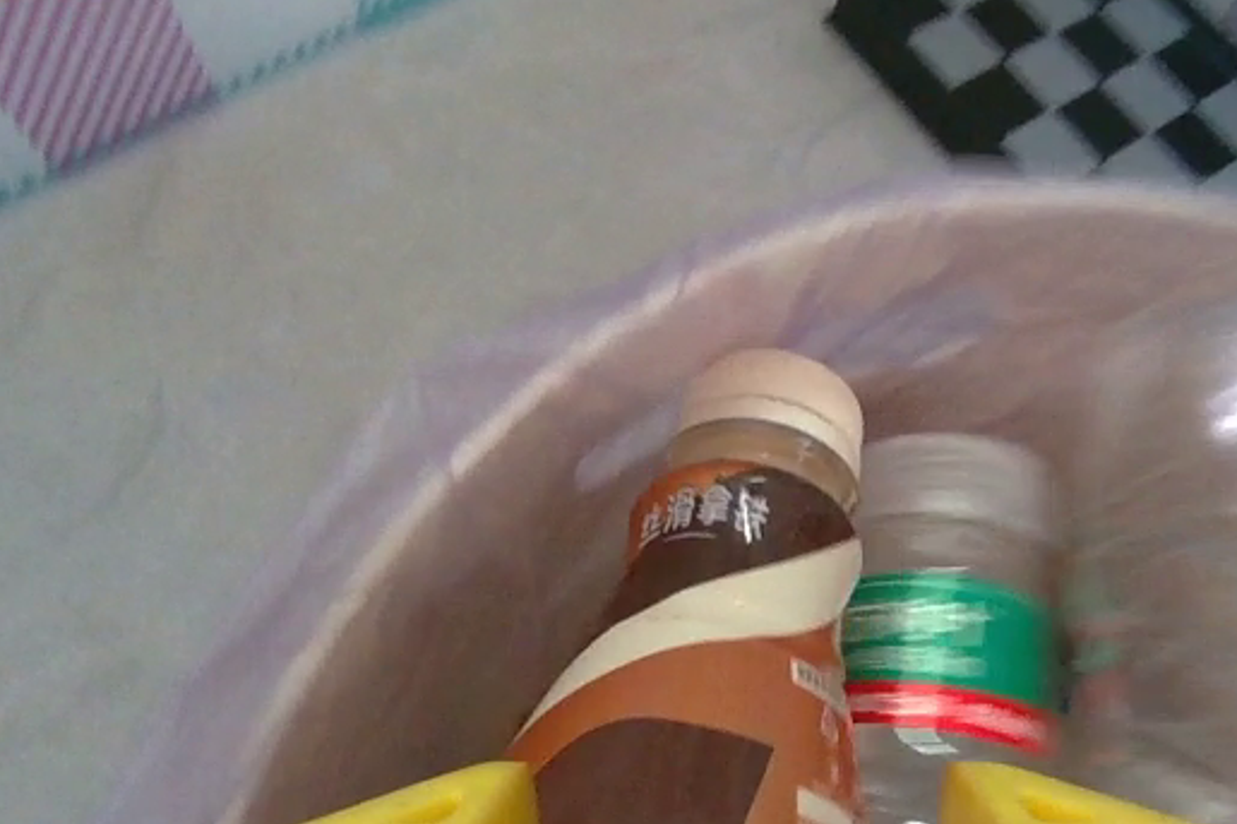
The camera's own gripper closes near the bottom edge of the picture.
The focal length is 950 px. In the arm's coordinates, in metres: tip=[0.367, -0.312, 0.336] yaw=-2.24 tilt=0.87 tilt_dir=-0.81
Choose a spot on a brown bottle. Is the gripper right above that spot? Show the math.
Brown bottle: pixel (685, 673)
Spot straight below the gripper: (734, 815)
Error right in the image ~ -0.005 m
Error up in the image ~ 0.015 m
Image right, in the arm's axes = (cos(yaw), sin(yaw)) = (cos(-2.24), sin(-2.24)) = (-0.620, -0.784)
Image up, in the arm's axes = (-sin(yaw), cos(yaw)) = (0.784, -0.620)
Move = error right * image right + error up * image up = -0.005 * (-0.620, -0.784) + 0.015 * (0.784, -0.620) = (0.015, -0.005) m
New position = tip + move = (0.367, -0.312) + (0.015, -0.005) = (0.382, -0.317) m
Length of the move = sqrt(0.015**2 + (-0.005)**2) = 0.016 m
Lined up (within 0.02 m)? 0.016 < 0.02, so yes
